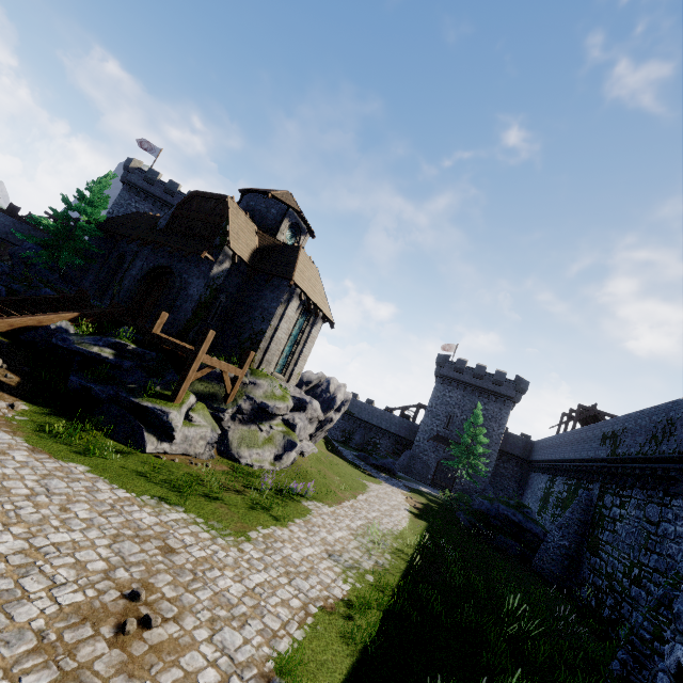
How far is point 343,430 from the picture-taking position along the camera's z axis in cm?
5344

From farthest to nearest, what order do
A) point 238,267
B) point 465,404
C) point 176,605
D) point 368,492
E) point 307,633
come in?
point 465,404 > point 368,492 > point 238,267 > point 307,633 > point 176,605

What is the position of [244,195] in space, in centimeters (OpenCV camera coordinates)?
(-718, -1082, 2538)

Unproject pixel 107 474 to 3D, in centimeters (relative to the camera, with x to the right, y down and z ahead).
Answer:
(-647, 367, 944)

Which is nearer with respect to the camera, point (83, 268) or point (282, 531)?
point (282, 531)

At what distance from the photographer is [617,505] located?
57.9 feet

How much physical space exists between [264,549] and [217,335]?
46.8 feet

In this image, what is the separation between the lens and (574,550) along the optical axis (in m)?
20.2

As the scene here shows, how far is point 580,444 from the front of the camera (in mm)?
25047

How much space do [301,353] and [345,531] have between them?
12.9 m

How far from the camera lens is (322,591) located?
821cm

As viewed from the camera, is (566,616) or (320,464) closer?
(566,616)

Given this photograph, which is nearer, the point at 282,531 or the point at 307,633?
the point at 307,633

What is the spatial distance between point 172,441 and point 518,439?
1730 inches

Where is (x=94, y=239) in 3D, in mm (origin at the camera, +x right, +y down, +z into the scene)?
(-20765, -8566, 28703)

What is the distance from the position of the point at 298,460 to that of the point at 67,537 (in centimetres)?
1381

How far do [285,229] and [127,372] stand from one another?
1520cm

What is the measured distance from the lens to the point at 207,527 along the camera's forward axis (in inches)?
350

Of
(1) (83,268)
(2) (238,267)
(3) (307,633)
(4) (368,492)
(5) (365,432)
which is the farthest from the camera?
(5) (365,432)

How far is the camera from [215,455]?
15156 millimetres

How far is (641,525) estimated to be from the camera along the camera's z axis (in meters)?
14.9

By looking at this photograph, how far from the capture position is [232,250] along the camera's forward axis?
19.2 metres

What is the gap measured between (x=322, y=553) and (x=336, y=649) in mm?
4047
